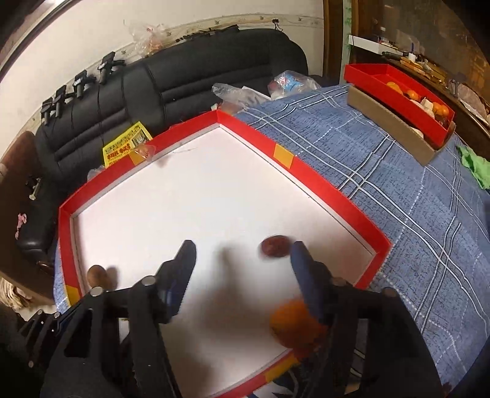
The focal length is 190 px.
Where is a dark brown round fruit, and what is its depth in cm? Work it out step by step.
Pixel: (276, 246)
Edge pixels: (275, 235), (275, 257)
Apparent size = 257 − 235 = 22 px
Physical size ≈ 1.8 cm
Distance = focal length × physical size ÷ apparent size = 190 × 1.8 ÷ 22 = 15.5 cm
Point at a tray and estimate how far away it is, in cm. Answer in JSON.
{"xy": [371, 78], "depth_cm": 22.4}
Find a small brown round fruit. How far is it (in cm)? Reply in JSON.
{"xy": [97, 277], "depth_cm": 11.9}
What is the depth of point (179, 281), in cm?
8.2
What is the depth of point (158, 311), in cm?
6.4
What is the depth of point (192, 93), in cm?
83.2
